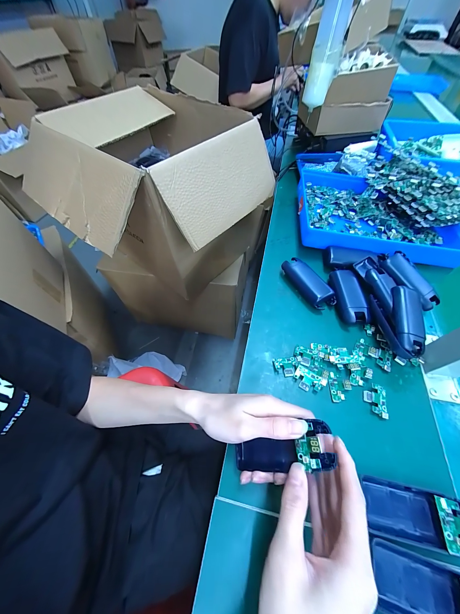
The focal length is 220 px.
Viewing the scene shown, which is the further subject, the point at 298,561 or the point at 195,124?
the point at 195,124

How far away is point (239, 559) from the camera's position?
21.2 cm

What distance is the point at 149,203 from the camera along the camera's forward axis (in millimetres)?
481

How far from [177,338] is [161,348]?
0.312ft

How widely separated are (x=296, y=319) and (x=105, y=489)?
1.224 ft

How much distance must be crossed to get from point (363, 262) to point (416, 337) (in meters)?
0.151

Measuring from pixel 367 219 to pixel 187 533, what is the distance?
25.01 inches

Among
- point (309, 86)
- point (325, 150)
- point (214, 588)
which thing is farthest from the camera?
point (325, 150)

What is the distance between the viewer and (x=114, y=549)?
289mm

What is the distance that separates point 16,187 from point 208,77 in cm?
153.9

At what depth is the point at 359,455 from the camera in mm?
248

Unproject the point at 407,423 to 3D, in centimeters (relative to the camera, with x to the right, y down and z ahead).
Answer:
(22.0, 14.5, 26.9)

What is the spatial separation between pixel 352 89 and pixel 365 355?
2.370ft

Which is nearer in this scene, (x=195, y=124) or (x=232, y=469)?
(x=232, y=469)

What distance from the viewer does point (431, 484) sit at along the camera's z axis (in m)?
0.227

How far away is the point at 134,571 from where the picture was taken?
0.274 metres

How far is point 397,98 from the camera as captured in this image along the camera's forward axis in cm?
121.5

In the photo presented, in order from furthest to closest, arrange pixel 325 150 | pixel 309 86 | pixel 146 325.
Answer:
1. pixel 146 325
2. pixel 325 150
3. pixel 309 86

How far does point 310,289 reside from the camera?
1.218ft

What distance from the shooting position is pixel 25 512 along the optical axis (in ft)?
0.776

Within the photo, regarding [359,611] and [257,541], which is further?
[257,541]

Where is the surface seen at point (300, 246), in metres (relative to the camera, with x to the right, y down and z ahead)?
(0.150, -0.128, 0.463)

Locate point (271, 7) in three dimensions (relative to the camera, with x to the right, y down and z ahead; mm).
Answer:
(159, -1149, 834)
